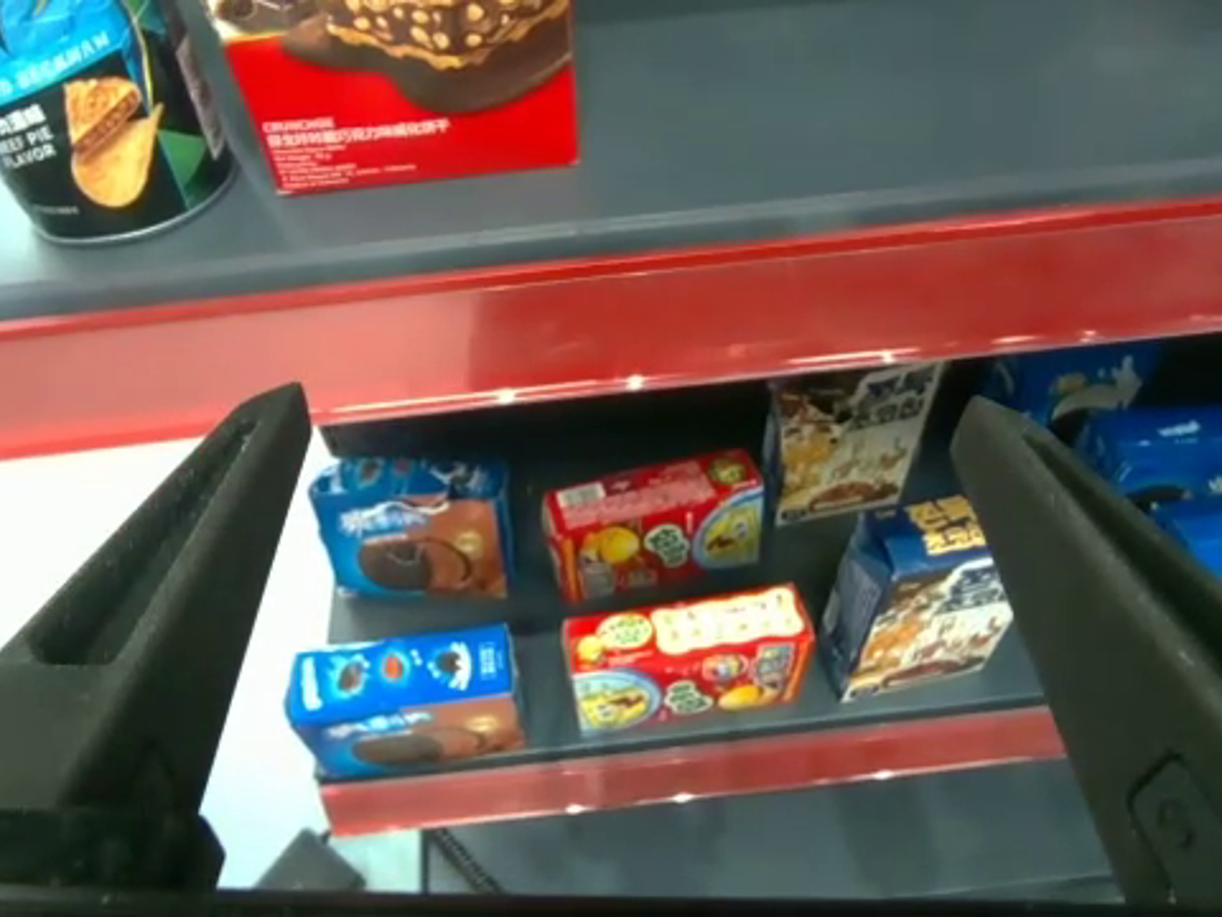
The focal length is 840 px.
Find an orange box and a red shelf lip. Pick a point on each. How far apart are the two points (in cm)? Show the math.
Orange box: at (693, 658), depth ≈ 48.6 cm
Red shelf lip: at (1050, 278), depth ≈ 23.7 cm
Difference in the image plane ≈ 17.7 cm
Depth difference = 48.6 − 23.7 = 24.9 cm
Straight-line distance = √(difference in the image plane² + depth difference²) = √(17.7² + 24.9²) = 30.5 cm
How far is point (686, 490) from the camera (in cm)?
55.5
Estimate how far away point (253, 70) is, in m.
0.23
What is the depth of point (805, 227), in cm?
23.2
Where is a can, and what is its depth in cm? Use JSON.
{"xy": [75, 87], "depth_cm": 21.4}
